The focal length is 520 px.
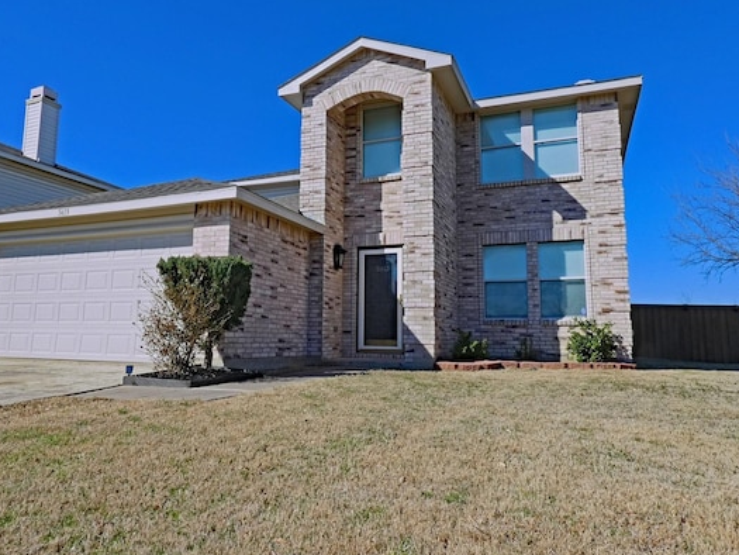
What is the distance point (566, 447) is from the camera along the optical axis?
12.9ft

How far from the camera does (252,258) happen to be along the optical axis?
8.72 meters

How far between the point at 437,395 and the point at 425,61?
7038mm

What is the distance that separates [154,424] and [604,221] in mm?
9624

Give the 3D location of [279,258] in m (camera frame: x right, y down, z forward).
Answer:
(-1.69, -0.36, 9.58)

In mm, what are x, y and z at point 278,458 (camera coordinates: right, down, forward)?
(-624, 1225, 3508)

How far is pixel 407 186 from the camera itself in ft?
34.4

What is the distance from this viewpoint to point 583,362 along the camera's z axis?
9903mm

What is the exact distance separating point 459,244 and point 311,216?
11.5 ft

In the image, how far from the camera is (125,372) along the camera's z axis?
24.9 feet

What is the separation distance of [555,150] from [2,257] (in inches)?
475

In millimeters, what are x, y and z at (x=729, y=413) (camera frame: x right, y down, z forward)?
(3639, 1370, 5461)

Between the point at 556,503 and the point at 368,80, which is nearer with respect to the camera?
the point at 556,503

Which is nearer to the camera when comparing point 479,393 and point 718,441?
point 718,441

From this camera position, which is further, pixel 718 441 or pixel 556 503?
pixel 718 441

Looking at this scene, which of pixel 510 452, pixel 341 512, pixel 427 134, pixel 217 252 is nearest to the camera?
pixel 341 512

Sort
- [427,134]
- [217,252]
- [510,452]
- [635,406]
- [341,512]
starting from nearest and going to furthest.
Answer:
[341,512], [510,452], [635,406], [217,252], [427,134]

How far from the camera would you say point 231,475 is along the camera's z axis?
3151 mm

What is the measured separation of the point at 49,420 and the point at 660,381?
7.89 meters

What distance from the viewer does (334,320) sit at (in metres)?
10.8

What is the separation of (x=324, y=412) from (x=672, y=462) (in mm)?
2838

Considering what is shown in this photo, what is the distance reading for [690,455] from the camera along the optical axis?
150 inches

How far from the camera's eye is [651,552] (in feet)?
7.57
